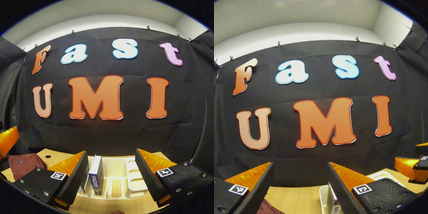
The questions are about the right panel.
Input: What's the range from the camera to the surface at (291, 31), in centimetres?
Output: 71
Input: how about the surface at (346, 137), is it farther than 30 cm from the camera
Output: yes
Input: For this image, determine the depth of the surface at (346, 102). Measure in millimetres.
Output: 627
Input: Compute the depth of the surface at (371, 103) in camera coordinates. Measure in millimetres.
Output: 645
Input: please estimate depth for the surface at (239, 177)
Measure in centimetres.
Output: 7
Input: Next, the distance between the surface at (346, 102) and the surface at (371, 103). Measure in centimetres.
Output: 18
